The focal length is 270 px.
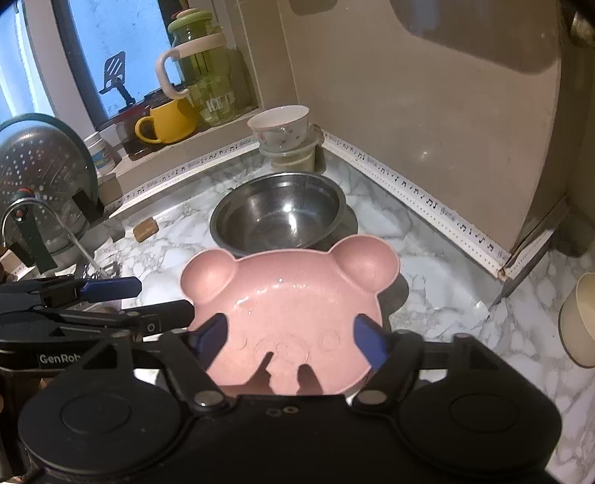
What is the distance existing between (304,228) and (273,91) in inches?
12.05

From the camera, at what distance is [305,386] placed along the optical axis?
24.1cm

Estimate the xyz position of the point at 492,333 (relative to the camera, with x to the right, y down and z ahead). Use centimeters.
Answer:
(22.9, 9.2, 24.6)

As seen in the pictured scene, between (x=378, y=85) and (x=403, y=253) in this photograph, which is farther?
(x=403, y=253)

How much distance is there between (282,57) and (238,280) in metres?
0.445

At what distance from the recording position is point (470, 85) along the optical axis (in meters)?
0.180

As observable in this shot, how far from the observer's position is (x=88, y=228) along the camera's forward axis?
18.48 inches

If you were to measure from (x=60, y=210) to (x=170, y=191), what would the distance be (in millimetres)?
249

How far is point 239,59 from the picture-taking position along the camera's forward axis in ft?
1.569

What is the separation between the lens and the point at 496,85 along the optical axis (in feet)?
0.504

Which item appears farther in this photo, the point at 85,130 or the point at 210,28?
the point at 85,130

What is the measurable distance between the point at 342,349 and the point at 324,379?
3.6 cm

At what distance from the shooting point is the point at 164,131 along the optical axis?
1.522 ft

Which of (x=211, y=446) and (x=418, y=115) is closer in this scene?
(x=211, y=446)

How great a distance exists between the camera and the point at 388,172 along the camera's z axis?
378 millimetres

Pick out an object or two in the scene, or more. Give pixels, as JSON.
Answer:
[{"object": "metal colander", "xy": [40, 174]}, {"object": "cream bowl", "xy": [578, 319]}]

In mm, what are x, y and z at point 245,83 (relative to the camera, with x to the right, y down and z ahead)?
(-101, -366, 517)

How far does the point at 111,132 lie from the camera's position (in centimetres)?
47.2
